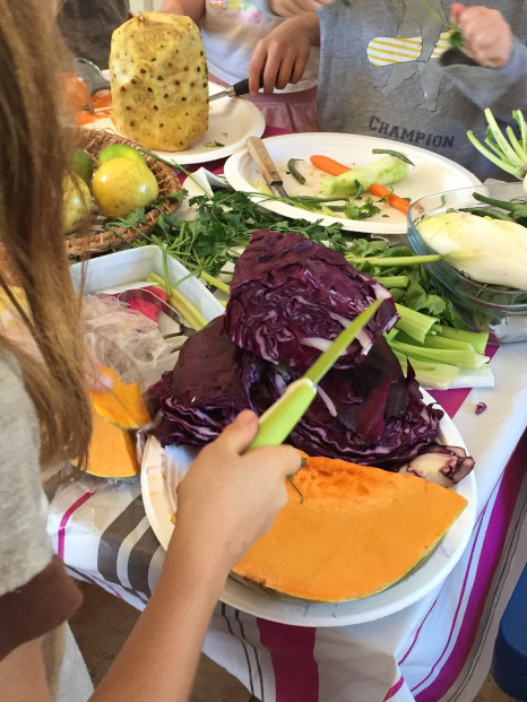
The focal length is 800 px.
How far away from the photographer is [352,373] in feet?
2.54

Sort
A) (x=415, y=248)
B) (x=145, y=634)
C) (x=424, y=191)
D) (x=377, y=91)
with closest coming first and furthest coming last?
(x=145, y=634) → (x=415, y=248) → (x=424, y=191) → (x=377, y=91)

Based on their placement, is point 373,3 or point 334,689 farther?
point 373,3

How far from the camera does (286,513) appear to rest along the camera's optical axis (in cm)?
71

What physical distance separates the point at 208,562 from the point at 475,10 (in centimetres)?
102

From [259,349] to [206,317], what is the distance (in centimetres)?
22

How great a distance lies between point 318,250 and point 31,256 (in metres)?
0.36

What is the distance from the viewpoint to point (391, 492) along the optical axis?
712 millimetres

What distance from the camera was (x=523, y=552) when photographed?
3.79 feet

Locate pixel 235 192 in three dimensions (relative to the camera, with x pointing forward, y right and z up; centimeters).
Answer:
(123, -4, 25)

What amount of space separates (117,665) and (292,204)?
764mm

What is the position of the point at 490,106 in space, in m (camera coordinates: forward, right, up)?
(1.45, 0.42, 0.46)

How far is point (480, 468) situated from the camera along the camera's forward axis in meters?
0.81

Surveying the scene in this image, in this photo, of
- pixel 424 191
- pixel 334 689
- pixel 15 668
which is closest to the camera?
pixel 15 668

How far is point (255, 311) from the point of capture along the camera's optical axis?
0.77 m

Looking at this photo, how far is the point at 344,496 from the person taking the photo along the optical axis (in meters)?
0.72

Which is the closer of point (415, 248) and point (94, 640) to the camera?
point (415, 248)

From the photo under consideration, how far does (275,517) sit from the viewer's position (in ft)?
2.26

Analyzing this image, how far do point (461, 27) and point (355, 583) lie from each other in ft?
3.20

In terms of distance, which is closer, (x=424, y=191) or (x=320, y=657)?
(x=320, y=657)

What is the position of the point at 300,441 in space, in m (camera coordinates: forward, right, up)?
(0.78, 0.04, -0.09)

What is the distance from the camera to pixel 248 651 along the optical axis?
751mm

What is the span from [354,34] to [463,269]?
83 cm
